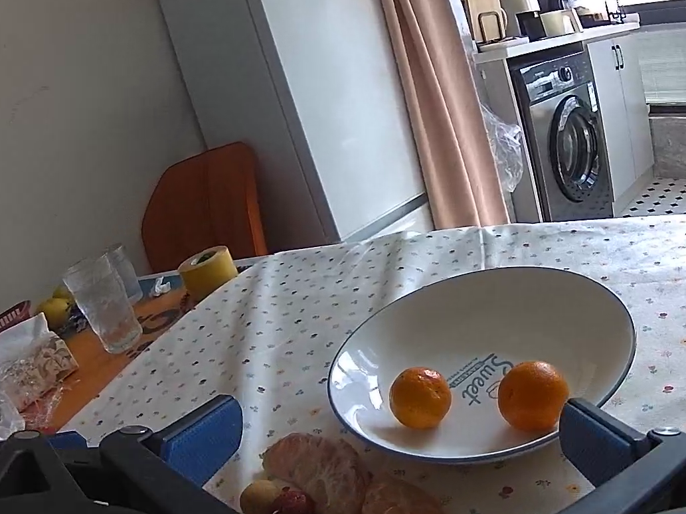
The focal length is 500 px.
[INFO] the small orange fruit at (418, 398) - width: 0.039 m
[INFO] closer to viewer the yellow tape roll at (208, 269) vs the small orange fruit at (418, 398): the small orange fruit
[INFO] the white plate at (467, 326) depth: 0.394 m
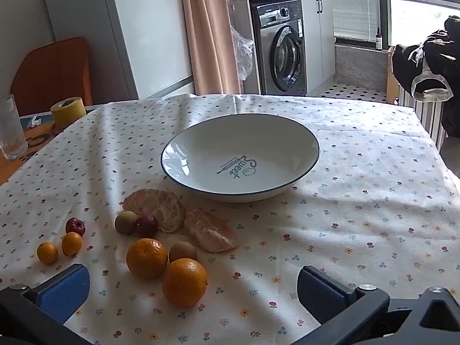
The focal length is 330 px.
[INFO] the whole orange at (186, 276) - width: 0.037 m
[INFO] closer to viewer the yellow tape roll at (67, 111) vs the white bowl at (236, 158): the white bowl
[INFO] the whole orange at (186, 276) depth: 0.266 m
